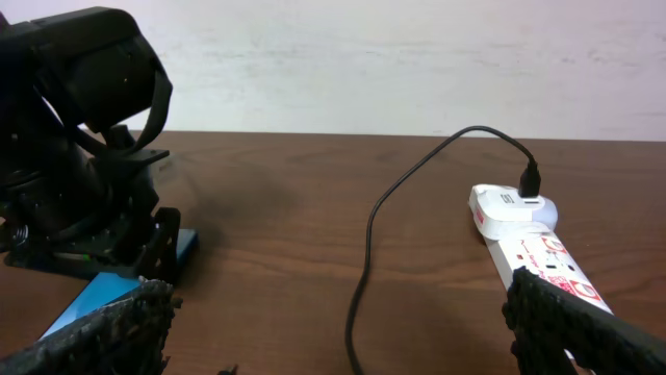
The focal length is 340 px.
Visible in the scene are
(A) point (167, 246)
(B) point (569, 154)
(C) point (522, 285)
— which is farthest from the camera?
(B) point (569, 154)

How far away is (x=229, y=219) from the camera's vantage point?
40.9 centimetres

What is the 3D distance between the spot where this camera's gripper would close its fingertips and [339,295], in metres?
0.221

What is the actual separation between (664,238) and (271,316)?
0.414 metres

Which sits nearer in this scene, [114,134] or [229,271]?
[114,134]

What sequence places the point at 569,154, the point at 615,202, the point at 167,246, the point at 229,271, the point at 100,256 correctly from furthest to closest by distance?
the point at 569,154
the point at 615,202
the point at 229,271
the point at 167,246
the point at 100,256

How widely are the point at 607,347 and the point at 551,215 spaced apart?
30.6cm

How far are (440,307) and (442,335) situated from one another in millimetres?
27

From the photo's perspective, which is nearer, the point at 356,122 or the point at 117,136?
the point at 117,136

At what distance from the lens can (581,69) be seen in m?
0.527

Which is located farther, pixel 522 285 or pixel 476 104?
pixel 476 104

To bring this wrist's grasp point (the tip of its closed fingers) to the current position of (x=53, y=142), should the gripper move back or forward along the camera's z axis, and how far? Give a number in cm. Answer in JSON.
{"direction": "forward", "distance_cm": 10.7}

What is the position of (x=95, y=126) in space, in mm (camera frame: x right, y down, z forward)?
(-149, -38, 213)

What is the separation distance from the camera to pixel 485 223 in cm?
33.3

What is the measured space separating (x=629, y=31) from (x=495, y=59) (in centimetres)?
18.4

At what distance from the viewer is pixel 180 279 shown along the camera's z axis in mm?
328

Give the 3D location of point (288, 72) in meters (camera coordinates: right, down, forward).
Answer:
(-0.071, -0.196, 0.582)

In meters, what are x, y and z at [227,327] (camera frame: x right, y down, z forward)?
(-0.086, 0.118, 0.281)

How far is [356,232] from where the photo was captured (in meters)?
0.380

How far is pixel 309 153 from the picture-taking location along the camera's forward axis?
1.818ft

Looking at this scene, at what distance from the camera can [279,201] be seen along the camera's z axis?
439mm

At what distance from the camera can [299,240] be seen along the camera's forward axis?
0.373 metres

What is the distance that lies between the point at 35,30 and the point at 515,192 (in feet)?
1.282

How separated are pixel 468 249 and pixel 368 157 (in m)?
0.231

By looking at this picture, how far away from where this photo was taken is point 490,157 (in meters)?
0.522

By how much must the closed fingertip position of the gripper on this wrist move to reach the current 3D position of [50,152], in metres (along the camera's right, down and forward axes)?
(-0.168, -0.055, 0.106)

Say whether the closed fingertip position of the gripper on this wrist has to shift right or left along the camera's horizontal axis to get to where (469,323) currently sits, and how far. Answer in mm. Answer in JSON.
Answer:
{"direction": "right", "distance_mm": 115}
